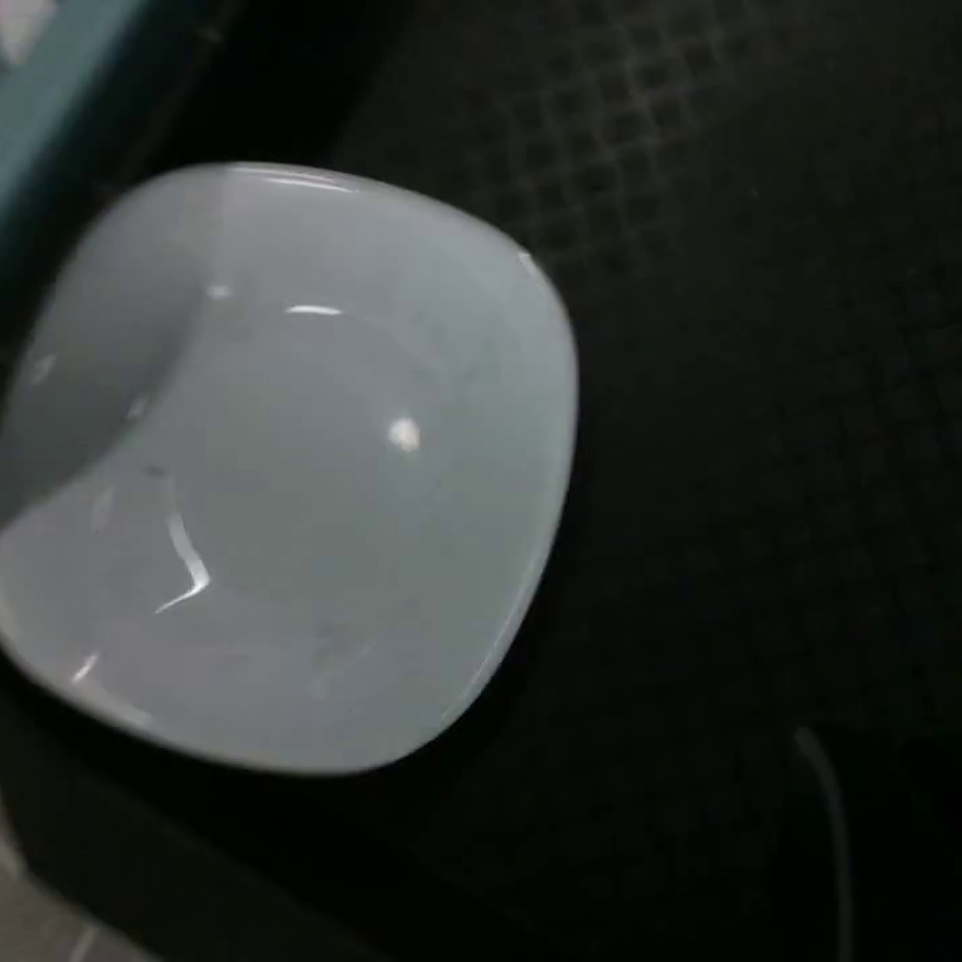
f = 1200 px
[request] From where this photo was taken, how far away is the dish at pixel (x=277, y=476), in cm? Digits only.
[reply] 29.7
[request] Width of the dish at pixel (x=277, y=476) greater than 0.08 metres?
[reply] yes
